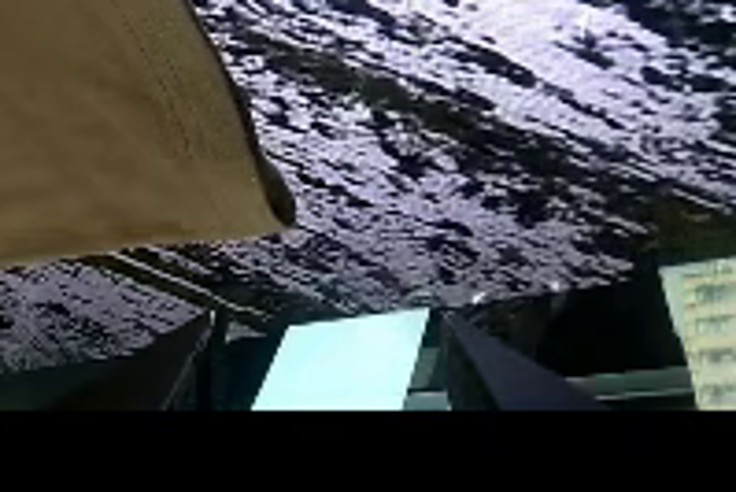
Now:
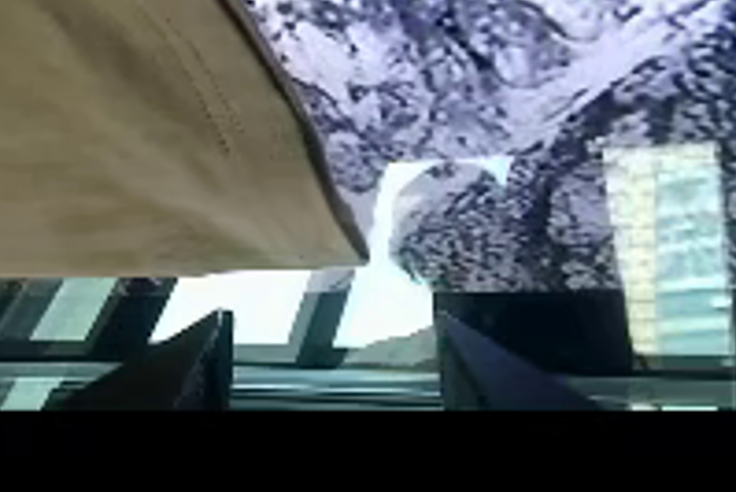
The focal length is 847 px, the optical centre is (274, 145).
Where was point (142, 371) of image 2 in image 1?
on the gripper
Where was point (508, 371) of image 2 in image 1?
on the gripper
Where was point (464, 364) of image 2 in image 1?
on the gripper
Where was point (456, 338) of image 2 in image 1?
on the gripper
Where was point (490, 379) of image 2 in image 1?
on the gripper
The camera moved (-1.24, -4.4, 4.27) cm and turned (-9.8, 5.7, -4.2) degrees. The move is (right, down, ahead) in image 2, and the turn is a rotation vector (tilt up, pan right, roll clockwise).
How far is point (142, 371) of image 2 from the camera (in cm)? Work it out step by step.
In image 1: it moves with the camera, so can't triangulate
Depth by eye: about 15.5 cm
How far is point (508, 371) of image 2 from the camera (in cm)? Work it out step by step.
In image 1: it moves with the camera, so can't triangulate
Depth by eye: about 15.7 cm
